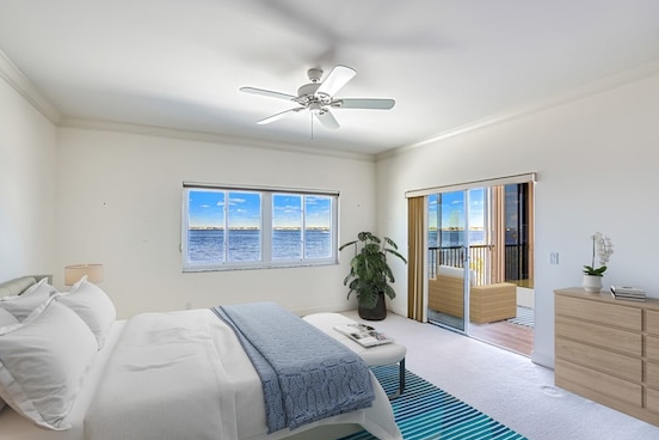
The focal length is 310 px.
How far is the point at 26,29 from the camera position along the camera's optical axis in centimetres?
194

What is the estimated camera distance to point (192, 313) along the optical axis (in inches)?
111

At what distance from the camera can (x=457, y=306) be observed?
4.53 metres

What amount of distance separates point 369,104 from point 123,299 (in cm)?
368

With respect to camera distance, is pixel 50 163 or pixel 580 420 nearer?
pixel 580 420

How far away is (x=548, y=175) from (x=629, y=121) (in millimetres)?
701

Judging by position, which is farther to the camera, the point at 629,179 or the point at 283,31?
the point at 629,179

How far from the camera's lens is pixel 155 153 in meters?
3.93

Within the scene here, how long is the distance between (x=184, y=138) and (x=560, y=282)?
4.65 metres

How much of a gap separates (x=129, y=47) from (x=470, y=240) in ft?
15.5

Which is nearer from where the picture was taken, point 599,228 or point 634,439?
point 634,439

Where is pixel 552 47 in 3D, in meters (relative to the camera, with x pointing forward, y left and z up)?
(2.34, -1.57, 1.22)

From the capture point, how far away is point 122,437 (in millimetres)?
1334

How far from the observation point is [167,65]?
7.98 ft

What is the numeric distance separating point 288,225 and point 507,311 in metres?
3.62

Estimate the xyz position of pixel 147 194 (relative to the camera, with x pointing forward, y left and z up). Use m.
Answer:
(3.88, 2.38, 0.33)

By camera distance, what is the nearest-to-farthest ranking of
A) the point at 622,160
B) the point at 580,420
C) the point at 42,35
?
the point at 42,35, the point at 580,420, the point at 622,160

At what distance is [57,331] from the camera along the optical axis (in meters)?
1.56

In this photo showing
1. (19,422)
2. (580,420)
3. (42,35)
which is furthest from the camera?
(580,420)

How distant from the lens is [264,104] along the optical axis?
3.23 m

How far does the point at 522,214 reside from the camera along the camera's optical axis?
5831 mm

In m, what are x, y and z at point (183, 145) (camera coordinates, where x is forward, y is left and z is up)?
(4.09, 1.99, 1.01)

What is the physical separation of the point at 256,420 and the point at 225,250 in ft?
10.1
